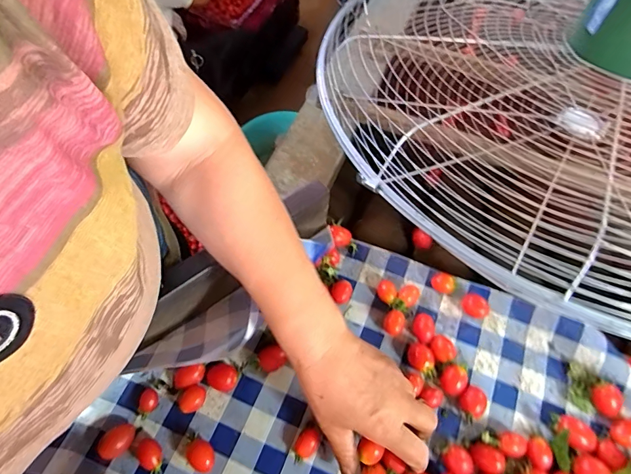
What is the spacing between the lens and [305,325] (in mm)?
323

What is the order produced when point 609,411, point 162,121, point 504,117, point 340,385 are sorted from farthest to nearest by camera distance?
point 504,117 > point 609,411 > point 340,385 > point 162,121

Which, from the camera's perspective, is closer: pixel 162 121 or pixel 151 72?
pixel 151 72

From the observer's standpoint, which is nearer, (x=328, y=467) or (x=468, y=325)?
(x=328, y=467)

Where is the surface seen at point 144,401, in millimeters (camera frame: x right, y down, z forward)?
(-163, 157, 386)

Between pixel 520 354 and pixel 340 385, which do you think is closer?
pixel 340 385

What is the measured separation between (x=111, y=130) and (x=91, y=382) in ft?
0.44

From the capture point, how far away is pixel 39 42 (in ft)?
0.46

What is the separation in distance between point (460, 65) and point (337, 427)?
0.60 metres

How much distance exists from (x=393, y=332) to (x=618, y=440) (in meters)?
0.24

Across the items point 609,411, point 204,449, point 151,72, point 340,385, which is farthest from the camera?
point 609,411

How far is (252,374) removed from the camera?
41.5 cm

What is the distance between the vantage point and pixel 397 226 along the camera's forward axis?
57.4 centimetres

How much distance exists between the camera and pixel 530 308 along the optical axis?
465mm

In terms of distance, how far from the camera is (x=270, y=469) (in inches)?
14.81

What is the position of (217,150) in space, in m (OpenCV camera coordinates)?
(-0.073, -0.064, 0.300)

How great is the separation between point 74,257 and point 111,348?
65 millimetres

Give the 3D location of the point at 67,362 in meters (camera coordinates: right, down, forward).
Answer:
(-0.122, 0.061, 0.199)

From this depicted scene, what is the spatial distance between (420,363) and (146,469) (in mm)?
275

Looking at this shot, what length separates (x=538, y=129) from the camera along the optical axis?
0.56 metres

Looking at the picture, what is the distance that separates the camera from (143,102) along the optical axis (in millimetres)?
218

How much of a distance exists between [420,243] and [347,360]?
0.889ft

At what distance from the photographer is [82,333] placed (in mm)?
200
